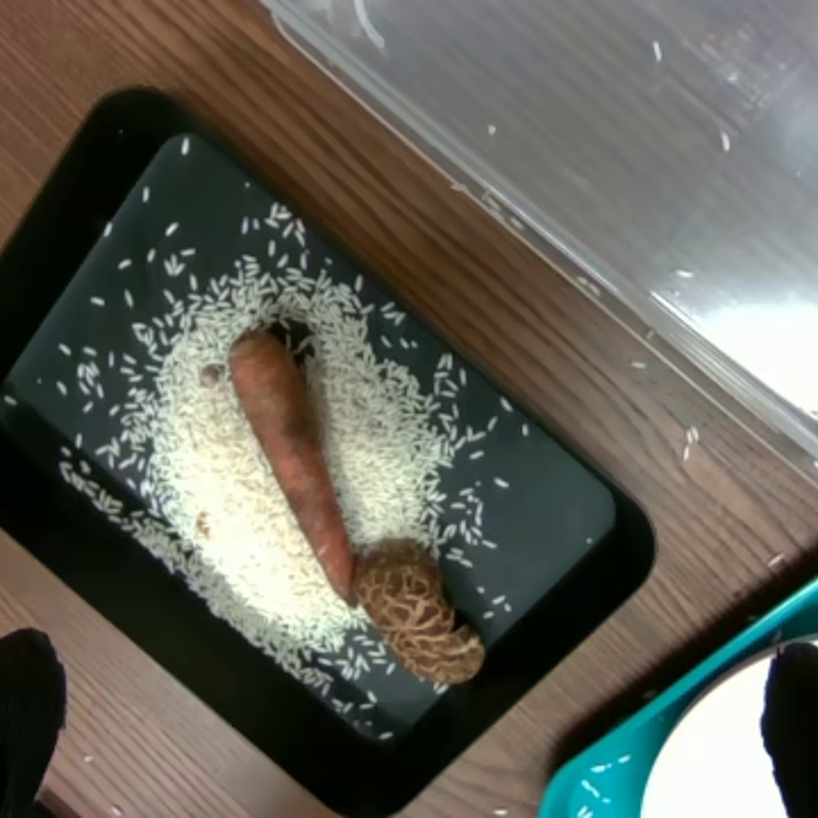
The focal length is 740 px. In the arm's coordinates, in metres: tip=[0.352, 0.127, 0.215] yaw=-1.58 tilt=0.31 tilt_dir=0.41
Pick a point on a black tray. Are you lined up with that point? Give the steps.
Black tray: pixel (30, 341)
Where the gripper would land: (482, 404)
Gap right in the picture: about -0.204 m
Gap up in the picture: about 0.022 m
Picture right, in the arm's axes = (cos(yaw), sin(yaw)) = (cos(-1.58), sin(-1.58)) = (-0.009, -1.000)
Picture up, in the arm's axes = (-sin(yaw), cos(yaw)) = (1.000, -0.009)
Move = gap right * picture right + gap up * picture up = -0.204 * (-0.009, -1.000) + 0.022 * (1.000, -0.009) = (0.024, 0.204) m
Goal = tip + move = (0.352, 0.127) + (0.024, 0.204) = (0.376, 0.331) m
Distance to move = sqrt(0.024^2 + 0.204^2) = 0.205 m
Lined up (within 0.02 m)? 0.205 >= 0.02, so no
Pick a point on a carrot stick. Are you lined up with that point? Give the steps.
Carrot stick: pixel (296, 464)
Where the gripper would land: (482, 404)
Gap right in the picture: about -0.074 m
Gap up in the picture: about -0.024 m
Picture right, in the arm's axes = (cos(yaw), sin(yaw)) = (cos(-1.58), sin(-1.58)) = (-0.009, -1.000)
Picture up, in the arm's axes = (-sin(yaw), cos(yaw)) = (1.000, -0.009)
Move = gap right * picture right + gap up * picture up = -0.074 * (-0.009, -1.000) + (-0.024) * (1.000, -0.009) = (-0.023, 0.074) m
Goal = tip + move = (0.352, 0.127) + (-0.023, 0.074) = (0.329, 0.201) m
Distance to move = sqrt((-0.023)^2 + 0.074^2) = 0.077 m
Lined up (within 0.02 m)? 0.077 >= 0.02, so no
